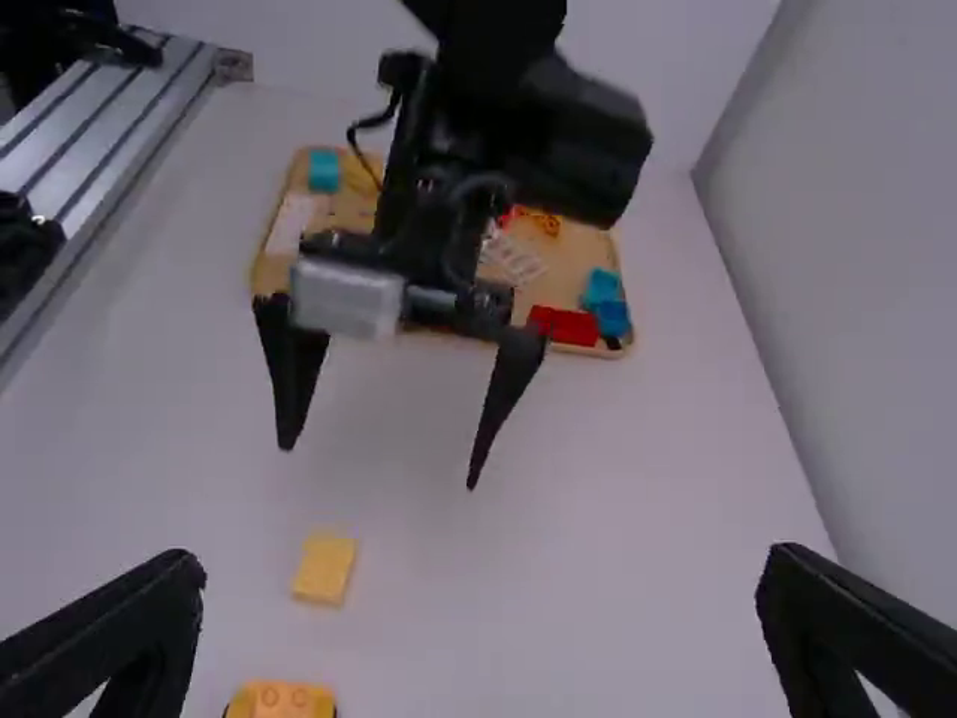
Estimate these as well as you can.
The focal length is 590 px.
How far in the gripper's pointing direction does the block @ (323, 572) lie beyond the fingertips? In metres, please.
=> 0.215 metres forward.
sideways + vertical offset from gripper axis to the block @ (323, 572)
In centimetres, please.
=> Move 10.4 centimetres to the left and 21.6 centimetres down.
